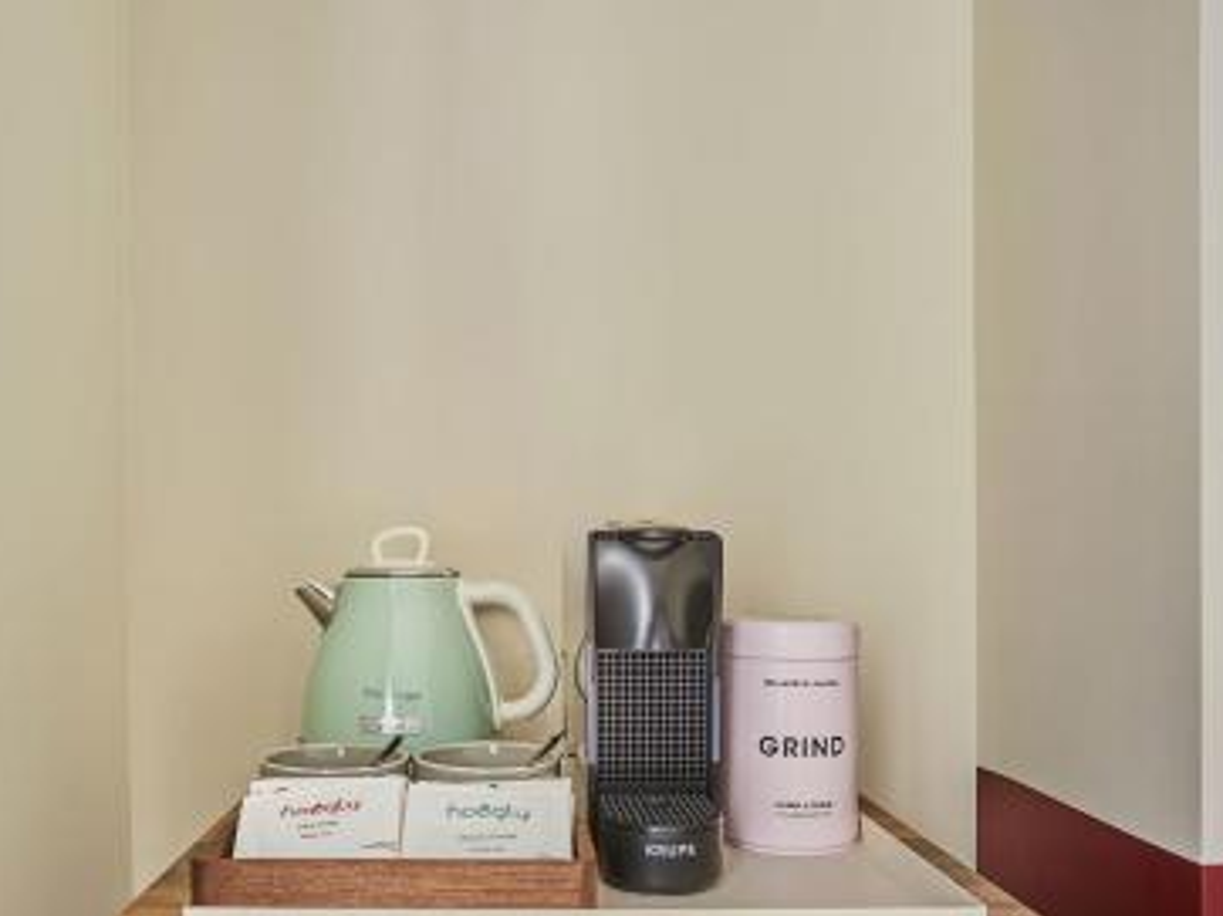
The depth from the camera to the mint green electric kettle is 4.3 ft.
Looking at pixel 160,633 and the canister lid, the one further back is pixel 160,633.
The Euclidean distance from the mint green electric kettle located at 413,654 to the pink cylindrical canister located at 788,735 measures 0.9 ft.
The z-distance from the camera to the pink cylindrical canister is 4.1 ft.
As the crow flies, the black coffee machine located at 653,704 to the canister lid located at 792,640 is 0.3 ft.
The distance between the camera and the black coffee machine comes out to 4.0 ft.
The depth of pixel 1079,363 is 4.5 ft.
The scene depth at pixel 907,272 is 5.1 ft.
